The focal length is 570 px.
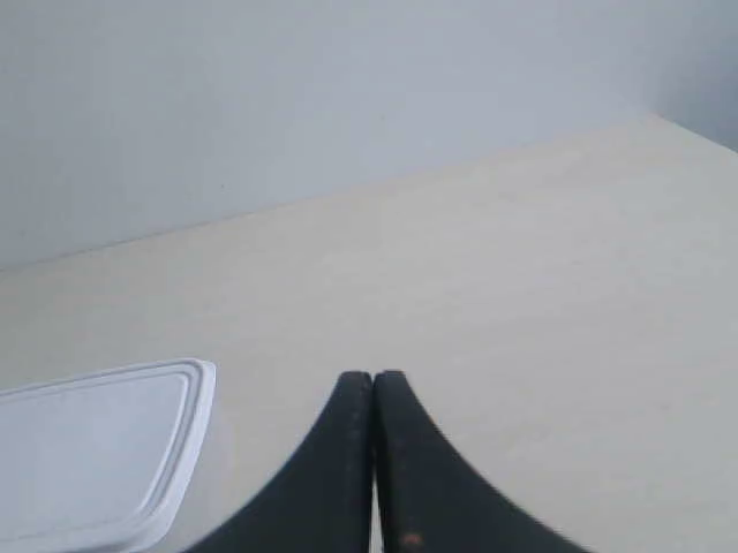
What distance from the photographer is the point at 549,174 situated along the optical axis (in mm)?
624

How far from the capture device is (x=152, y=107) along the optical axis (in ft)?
2.050

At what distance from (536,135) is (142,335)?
49.5 centimetres

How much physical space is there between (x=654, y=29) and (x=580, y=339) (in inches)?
16.92

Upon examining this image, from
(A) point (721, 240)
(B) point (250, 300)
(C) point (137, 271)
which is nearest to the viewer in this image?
(A) point (721, 240)

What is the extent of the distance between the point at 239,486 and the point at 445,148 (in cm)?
46.5

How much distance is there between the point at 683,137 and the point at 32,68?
696 millimetres

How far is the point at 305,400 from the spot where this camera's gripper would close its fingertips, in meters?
0.293

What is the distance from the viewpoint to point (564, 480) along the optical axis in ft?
1.002

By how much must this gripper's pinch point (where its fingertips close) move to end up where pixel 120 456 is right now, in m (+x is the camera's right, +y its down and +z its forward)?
(-0.133, 0.074, 0.185)

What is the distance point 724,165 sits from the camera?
0.561 metres

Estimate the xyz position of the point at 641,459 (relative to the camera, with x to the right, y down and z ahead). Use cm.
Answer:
(14.7, 11.0, 30.7)

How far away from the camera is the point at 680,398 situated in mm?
335

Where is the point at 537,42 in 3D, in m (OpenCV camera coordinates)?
(0.188, -0.234, 0.630)

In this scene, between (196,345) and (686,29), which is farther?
(686,29)

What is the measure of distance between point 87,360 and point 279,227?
9.50 inches

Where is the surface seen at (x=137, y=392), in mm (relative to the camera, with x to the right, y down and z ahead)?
(-140, 84, 349)

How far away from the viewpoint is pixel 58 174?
2.143 feet

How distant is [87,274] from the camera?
0.648 m

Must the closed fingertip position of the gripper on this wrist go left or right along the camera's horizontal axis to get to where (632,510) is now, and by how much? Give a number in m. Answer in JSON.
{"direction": "right", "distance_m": 0.130}

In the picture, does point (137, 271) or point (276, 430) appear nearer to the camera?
point (276, 430)

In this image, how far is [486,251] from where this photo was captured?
0.515 meters

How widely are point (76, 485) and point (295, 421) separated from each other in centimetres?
13.6

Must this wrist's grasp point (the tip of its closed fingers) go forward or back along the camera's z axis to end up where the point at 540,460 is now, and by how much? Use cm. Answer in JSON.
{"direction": "forward", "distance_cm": 19.9}

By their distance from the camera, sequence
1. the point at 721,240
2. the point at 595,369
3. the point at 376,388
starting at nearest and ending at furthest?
1. the point at 376,388
2. the point at 595,369
3. the point at 721,240

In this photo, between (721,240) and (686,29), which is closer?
(721,240)

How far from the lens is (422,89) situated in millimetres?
644
